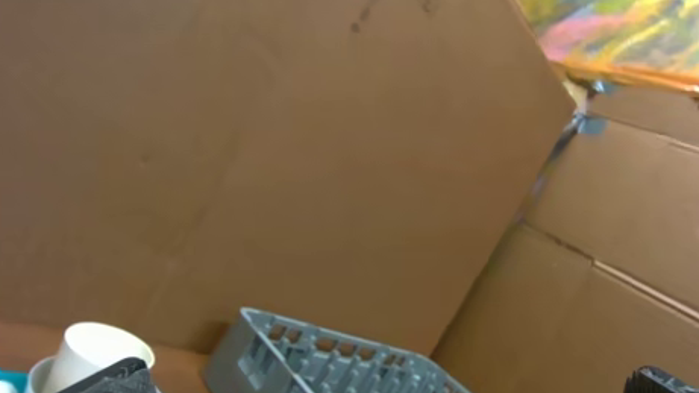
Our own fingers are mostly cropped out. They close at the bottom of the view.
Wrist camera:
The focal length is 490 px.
how far forward along the gripper's axis is the cup @ (97, 345) relative to the finger tips
About 257 millimetres
Before grasping the cup @ (97, 345), does the gripper need to go left?
Yes
